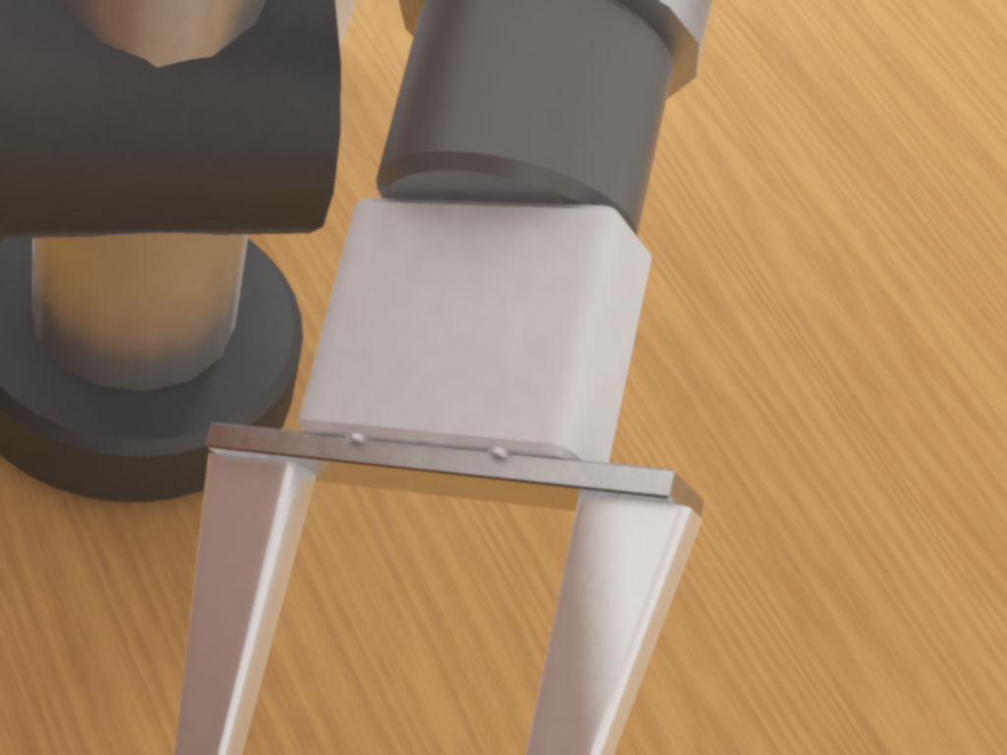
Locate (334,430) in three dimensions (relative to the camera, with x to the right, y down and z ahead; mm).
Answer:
(-36, 11, 378)

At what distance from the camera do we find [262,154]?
0.524 m

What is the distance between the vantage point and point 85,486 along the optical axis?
2.002 feet

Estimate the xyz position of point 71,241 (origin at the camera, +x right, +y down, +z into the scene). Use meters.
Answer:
(-0.138, -0.043, 0.562)

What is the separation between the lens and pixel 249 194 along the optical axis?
0.532m

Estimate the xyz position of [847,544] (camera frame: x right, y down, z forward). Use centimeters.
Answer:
(13.2, 6.4, 67.9)

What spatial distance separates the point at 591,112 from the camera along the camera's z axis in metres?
0.374

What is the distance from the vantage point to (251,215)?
0.543 m

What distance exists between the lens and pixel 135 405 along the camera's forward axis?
1.989 feet

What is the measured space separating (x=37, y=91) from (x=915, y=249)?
1.431 ft

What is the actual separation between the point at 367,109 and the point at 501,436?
44.3 centimetres

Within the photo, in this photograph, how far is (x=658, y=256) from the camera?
75.9 cm

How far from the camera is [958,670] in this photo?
65.2 cm

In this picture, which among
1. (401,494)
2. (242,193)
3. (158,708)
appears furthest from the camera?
(401,494)

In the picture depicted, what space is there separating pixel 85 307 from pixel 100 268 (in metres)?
0.023

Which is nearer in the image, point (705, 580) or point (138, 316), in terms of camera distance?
point (138, 316)

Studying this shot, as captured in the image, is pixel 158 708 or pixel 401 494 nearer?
pixel 158 708

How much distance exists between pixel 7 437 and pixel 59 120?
0.488 feet

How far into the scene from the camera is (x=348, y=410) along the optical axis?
37.7cm

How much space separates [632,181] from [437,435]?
7.1 centimetres

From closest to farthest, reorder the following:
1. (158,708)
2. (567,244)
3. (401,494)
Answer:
(567,244) < (158,708) < (401,494)

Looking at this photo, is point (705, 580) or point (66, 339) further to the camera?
point (705, 580)
